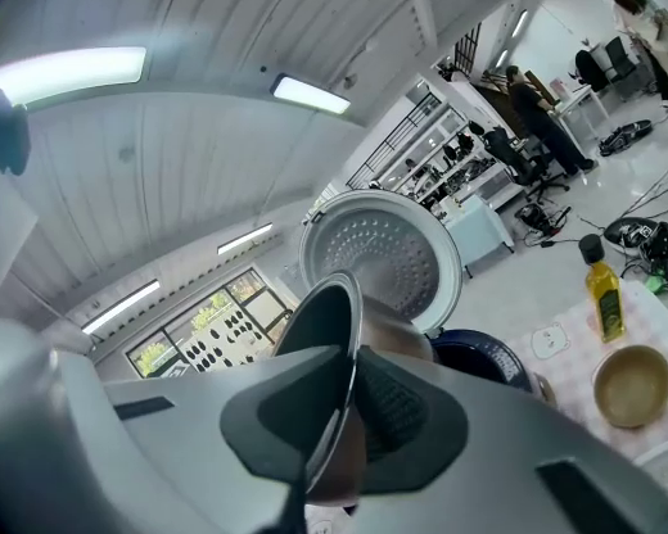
Question: Looking at this photo, is the surface at x=249, y=325 or the surface at x=293, y=163 farther from where the picture was taken?
Answer: The surface at x=249, y=325.

Question: Estimate how far the surface at x=347, y=105 lies from the surface at x=221, y=218 in the physical scene. Roughly is fine.
Answer: About 2.5 m.

Question: What distance separates the surface at x=484, y=121 from the camera? Roughly is fine.
Answer: About 1.9 m.

